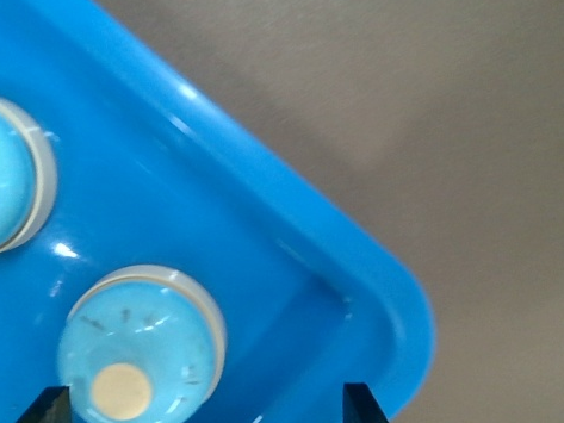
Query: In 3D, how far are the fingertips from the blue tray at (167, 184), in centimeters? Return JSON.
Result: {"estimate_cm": 8.0}
